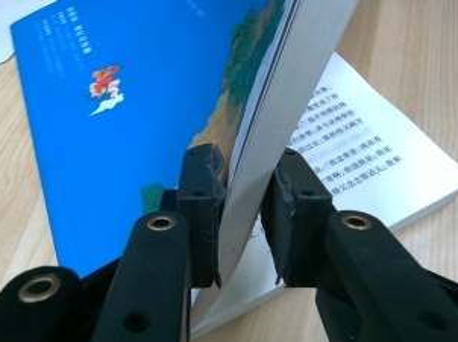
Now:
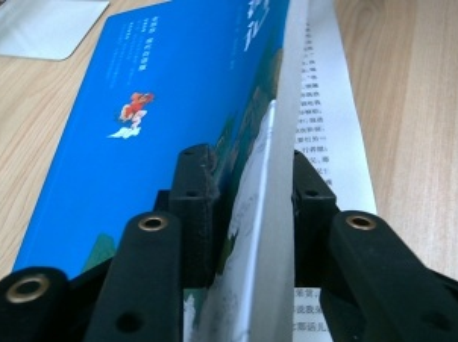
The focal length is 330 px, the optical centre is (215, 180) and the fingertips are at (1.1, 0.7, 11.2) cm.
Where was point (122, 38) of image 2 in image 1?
[43, 35]
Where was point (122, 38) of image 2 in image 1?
[43, 35]
